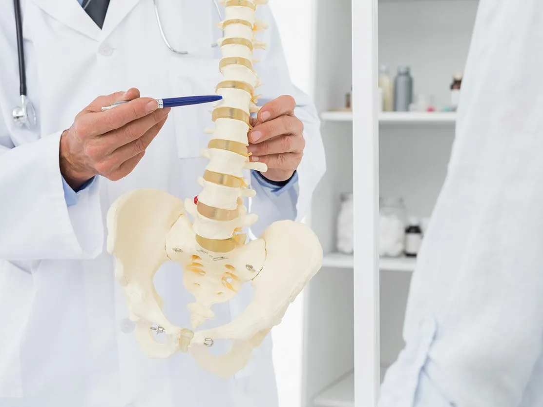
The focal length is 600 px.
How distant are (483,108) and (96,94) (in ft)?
1.69

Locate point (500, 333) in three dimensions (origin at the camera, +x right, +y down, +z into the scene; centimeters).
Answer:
(11, 6, 29)

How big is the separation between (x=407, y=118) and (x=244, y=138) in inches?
38.5

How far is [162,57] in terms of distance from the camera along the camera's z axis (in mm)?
731

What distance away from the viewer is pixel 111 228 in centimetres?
49

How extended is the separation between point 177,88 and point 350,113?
783 mm

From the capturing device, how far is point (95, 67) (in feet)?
2.30

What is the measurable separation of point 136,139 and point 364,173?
0.70 ft

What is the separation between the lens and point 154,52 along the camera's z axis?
0.73 m

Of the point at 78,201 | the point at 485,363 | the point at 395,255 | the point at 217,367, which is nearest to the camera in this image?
the point at 485,363

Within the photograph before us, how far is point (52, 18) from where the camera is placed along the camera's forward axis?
2.28ft

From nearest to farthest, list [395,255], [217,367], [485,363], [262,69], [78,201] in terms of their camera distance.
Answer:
1. [485,363]
2. [217,367]
3. [78,201]
4. [262,69]
5. [395,255]

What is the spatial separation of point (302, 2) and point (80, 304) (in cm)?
93

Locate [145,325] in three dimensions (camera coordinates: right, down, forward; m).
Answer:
(-0.11, 0.11, 0.52)

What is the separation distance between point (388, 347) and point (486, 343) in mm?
1484

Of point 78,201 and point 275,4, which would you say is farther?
point 275,4

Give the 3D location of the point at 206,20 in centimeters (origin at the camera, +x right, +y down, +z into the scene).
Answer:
(-8, -23, 76)

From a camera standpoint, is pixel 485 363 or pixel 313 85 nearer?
pixel 485 363

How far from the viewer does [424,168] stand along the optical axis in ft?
5.48

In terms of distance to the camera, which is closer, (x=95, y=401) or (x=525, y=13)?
(x=525, y=13)

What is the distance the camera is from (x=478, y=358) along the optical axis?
0.29 metres

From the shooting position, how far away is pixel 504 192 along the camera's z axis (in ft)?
0.97

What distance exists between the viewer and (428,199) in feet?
5.50
